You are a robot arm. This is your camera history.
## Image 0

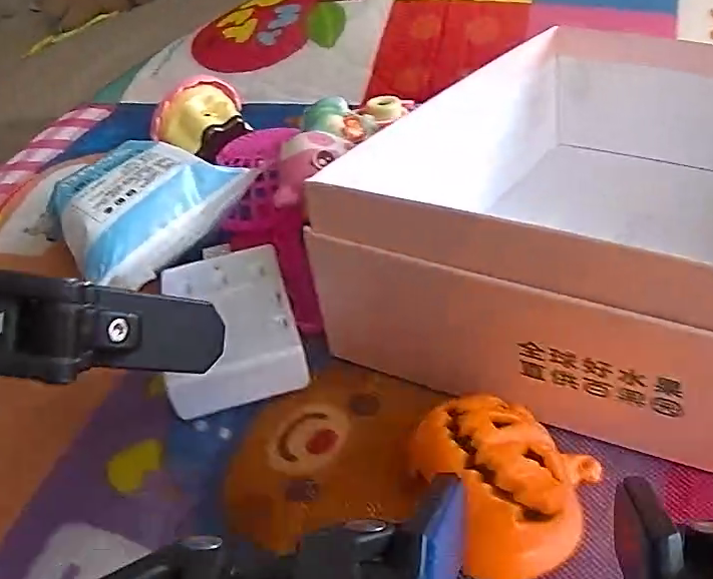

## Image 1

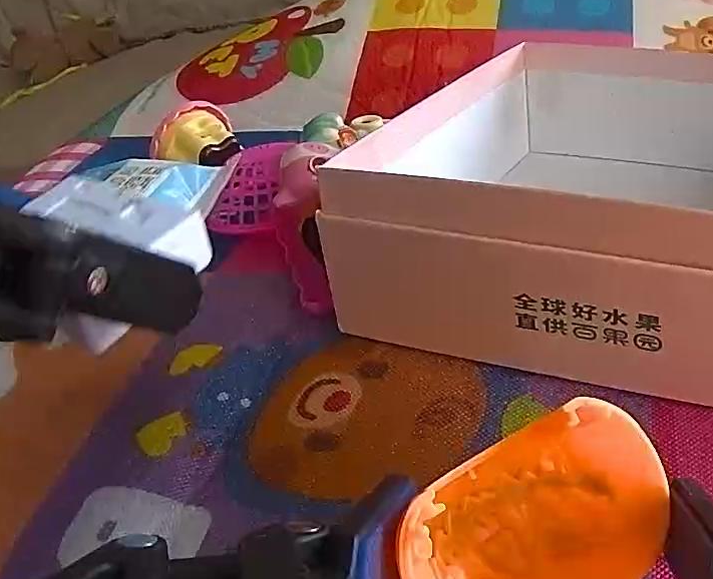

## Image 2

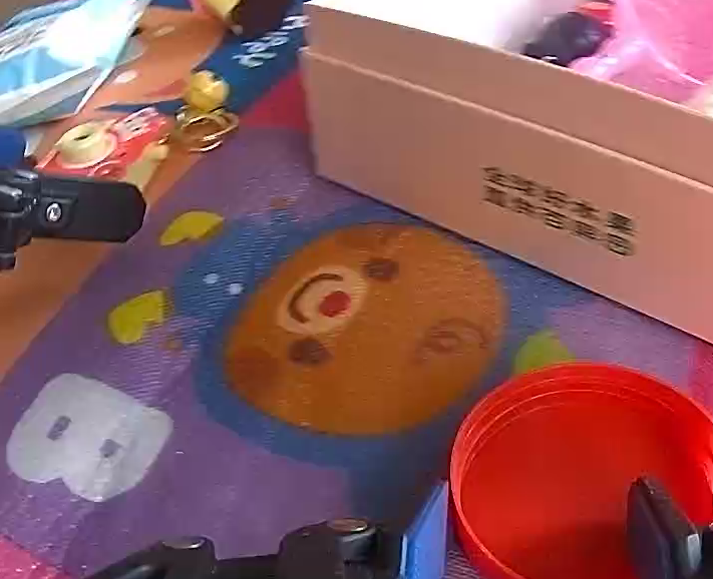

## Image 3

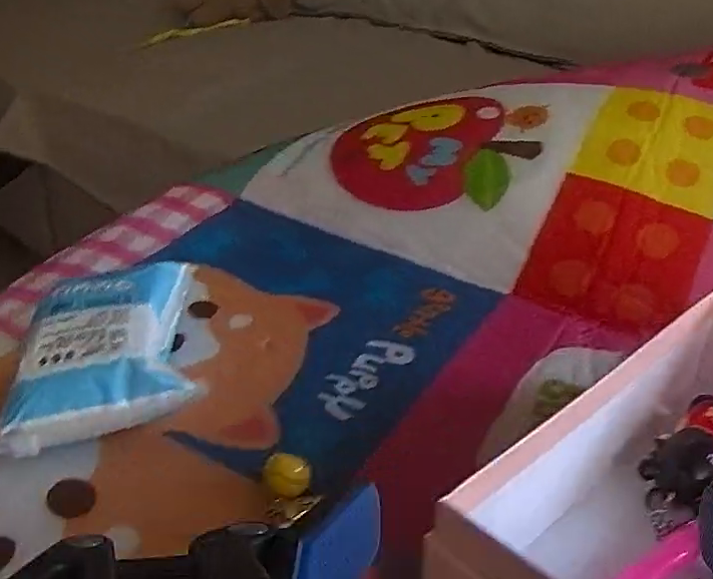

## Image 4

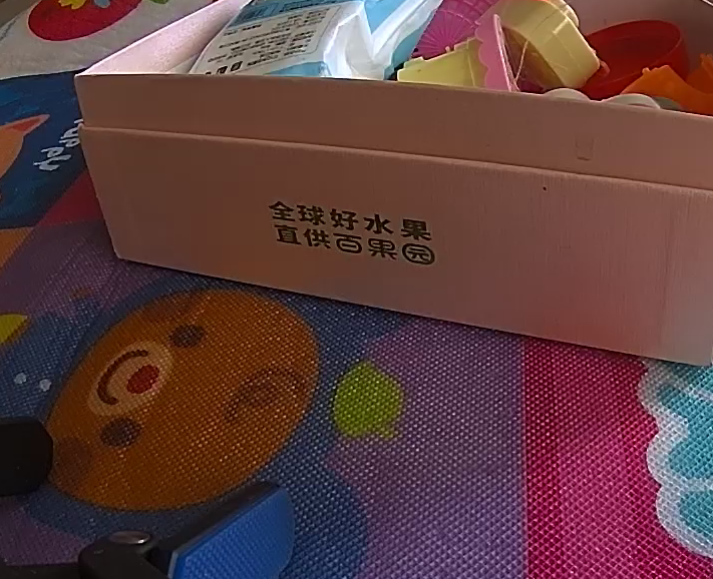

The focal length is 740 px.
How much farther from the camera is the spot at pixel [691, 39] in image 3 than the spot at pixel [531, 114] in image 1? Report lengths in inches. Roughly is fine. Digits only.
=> 25
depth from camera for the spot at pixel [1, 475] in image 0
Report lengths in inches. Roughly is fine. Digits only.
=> 10
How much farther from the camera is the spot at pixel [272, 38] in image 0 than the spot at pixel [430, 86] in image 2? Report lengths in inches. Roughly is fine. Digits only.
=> 13
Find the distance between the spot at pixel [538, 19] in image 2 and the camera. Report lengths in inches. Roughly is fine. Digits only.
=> 13
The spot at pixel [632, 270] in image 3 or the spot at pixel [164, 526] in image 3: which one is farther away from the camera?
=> spot at pixel [632, 270] in image 3
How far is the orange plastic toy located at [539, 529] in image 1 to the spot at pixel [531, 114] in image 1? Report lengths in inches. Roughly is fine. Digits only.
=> 13
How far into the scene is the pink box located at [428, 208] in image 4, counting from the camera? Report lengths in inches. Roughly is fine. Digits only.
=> 7
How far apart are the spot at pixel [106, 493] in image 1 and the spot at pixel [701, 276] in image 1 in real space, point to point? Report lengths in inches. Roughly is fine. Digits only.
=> 8
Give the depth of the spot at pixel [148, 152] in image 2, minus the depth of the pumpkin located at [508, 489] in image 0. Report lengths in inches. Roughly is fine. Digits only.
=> 4
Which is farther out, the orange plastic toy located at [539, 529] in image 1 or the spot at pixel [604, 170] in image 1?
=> spot at pixel [604, 170] in image 1
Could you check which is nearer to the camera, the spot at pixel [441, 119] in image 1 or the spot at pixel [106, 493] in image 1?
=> spot at pixel [106, 493] in image 1
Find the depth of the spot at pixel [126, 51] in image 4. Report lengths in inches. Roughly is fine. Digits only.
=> 9
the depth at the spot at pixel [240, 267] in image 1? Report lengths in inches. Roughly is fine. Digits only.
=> 14
